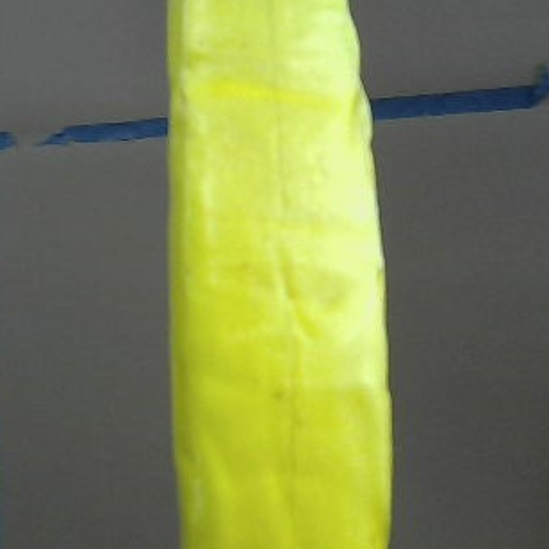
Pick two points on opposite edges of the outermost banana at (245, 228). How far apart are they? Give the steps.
Real span ≈ 3.2 cm
Edges: (170, 231), (377, 223)
Span in pixels = √((377 - 170)² + (231 - 223)²) = 207 px
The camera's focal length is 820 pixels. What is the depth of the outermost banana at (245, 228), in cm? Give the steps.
Distance = focal length × real span / span in pixels = 820 × 3.2 / 207 = 12.7 cm
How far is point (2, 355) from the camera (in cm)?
47.3
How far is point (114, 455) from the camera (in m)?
0.443
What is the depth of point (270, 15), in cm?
13.0
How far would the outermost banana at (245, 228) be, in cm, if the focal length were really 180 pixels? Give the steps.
Distance = focal length × real span / span in pixels = 180 × 3.2 / 207 = 2.8 cm
